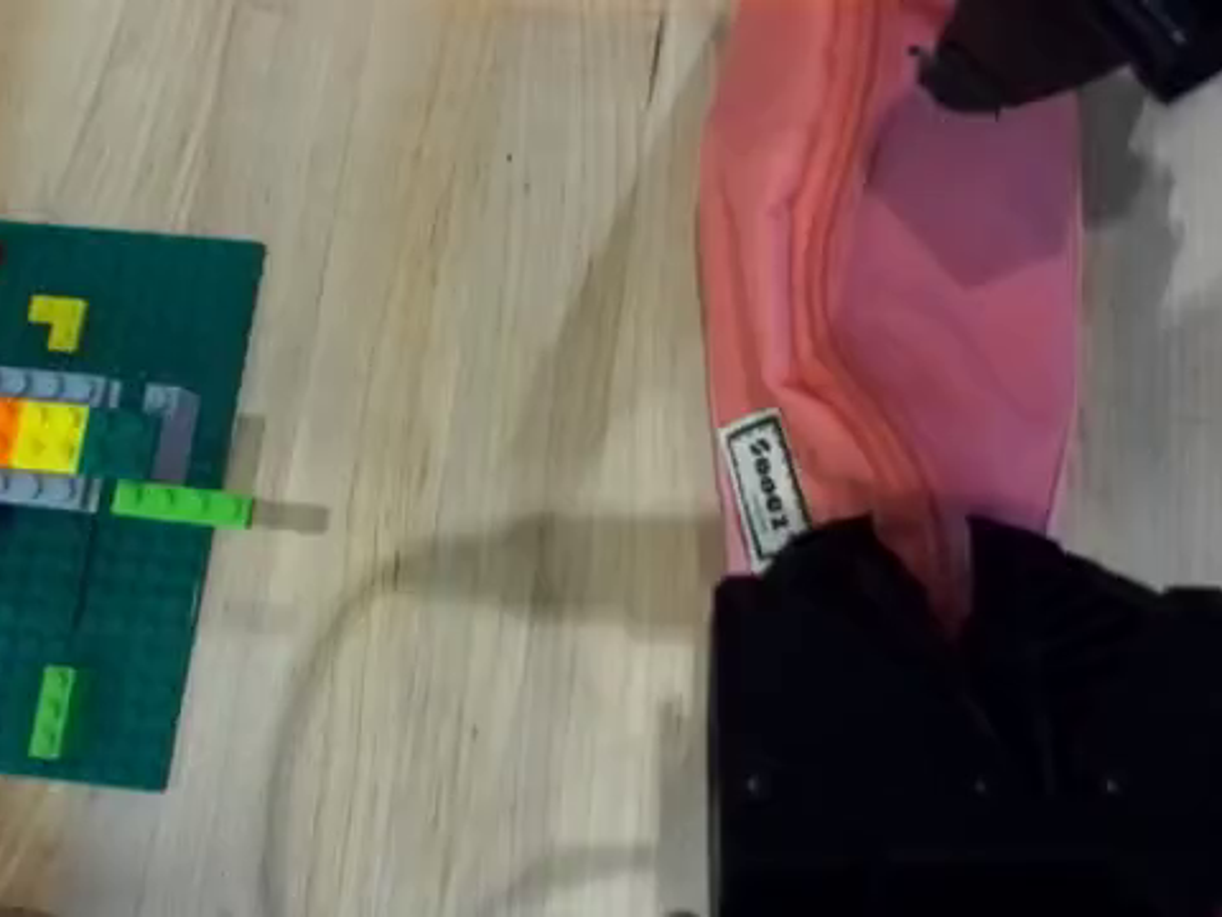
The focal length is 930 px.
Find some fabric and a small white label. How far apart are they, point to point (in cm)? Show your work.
Fabric: pixel (889, 207), depth ≈ 20.3 cm
Small white label: pixel (770, 500), depth ≈ 19.5 cm
Difference in the image plane ≈ 6.9 cm
Depth difference = 20.3 - 19.5 = 0.8 cm
Distance = √(difference in the image plane² + depth difference²) = √(6.9² + 0.8²) = 6.9 cm
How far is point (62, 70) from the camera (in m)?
0.30
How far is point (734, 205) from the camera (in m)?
0.20
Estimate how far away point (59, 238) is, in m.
0.28
